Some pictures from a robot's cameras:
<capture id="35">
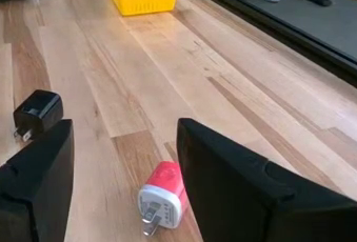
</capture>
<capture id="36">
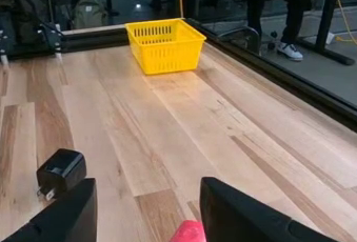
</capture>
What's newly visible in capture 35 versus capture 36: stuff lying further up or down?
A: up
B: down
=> B: down
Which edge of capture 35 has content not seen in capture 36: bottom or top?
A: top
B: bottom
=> B: bottom
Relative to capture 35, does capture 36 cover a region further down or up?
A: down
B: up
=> B: up
